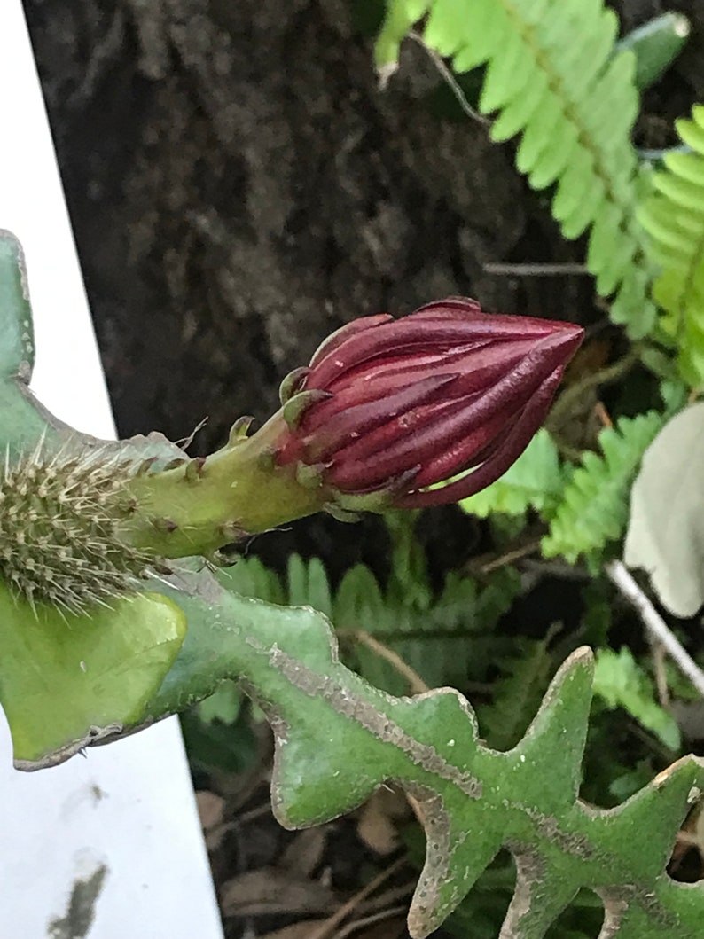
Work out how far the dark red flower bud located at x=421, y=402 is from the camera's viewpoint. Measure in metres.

0.271

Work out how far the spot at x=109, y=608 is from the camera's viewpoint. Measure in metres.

0.300

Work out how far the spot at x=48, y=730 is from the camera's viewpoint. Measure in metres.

0.292

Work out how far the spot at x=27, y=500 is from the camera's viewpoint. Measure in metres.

0.296

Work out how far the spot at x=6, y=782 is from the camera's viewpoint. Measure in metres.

0.369

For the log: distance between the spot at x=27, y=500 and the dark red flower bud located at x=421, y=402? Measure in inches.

3.3

